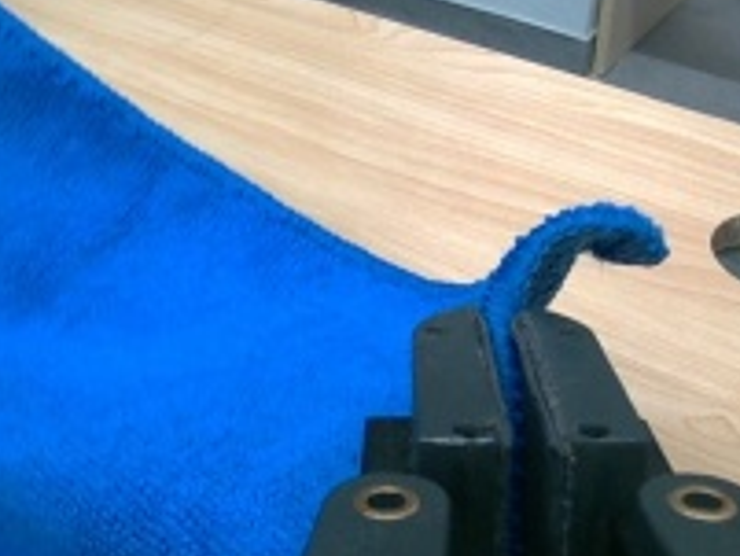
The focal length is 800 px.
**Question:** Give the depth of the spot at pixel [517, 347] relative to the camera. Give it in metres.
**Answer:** around 0.100 metres

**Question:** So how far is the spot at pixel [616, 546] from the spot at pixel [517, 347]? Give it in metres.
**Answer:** around 0.033 metres

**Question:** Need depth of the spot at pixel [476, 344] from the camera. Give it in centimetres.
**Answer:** around 9.5 centimetres

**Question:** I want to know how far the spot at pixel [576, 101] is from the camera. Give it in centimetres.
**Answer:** around 40.4 centimetres

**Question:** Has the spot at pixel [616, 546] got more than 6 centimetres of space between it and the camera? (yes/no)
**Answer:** yes

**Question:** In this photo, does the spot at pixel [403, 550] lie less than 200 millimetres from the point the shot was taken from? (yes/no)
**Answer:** yes

